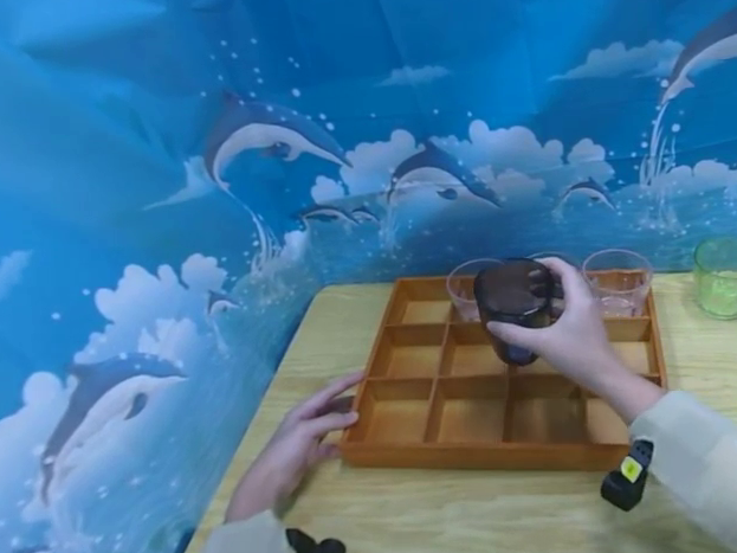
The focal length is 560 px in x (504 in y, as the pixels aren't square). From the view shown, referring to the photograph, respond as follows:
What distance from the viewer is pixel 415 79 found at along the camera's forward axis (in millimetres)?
628

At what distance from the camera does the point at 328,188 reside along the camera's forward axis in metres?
0.761

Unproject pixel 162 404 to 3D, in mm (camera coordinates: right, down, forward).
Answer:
(-184, 130, 596)

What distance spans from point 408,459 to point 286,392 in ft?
0.697

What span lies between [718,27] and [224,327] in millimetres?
651

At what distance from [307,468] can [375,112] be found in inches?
17.69

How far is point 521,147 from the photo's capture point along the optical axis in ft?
2.061

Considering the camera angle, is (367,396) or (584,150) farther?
(367,396)

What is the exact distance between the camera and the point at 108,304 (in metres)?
0.557

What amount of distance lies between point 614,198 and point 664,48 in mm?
211

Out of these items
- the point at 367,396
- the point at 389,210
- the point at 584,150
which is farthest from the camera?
the point at 389,210

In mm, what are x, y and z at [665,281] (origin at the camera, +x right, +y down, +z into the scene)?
(398, 10, 699)

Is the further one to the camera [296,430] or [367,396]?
[367,396]

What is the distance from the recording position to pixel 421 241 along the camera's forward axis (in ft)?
2.559

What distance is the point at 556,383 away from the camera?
0.602m

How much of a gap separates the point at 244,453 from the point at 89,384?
0.237 m

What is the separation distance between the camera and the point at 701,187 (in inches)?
23.99

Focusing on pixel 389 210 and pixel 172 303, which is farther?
pixel 389 210

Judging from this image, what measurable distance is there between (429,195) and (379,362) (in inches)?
9.63

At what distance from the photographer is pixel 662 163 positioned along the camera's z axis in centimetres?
59.4

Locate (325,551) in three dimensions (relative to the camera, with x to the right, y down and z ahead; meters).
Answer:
(-0.034, 0.272, 0.550)

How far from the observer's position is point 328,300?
871 millimetres

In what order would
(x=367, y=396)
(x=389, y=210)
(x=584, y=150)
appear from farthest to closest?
(x=389, y=210) → (x=367, y=396) → (x=584, y=150)
